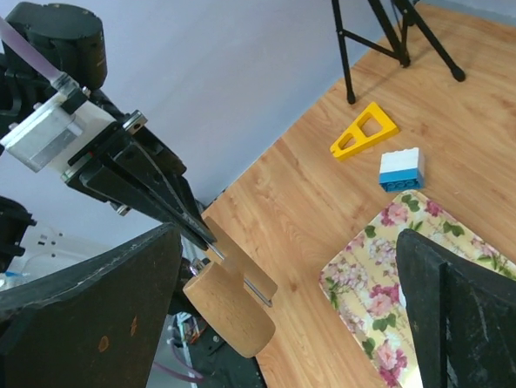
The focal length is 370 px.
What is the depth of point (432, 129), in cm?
64.0
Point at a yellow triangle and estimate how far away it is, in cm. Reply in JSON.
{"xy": [364, 130], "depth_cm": 72.8}
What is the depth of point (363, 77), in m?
0.817
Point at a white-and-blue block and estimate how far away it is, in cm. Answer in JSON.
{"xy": [399, 168], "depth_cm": 59.7}
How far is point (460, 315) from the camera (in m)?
0.087
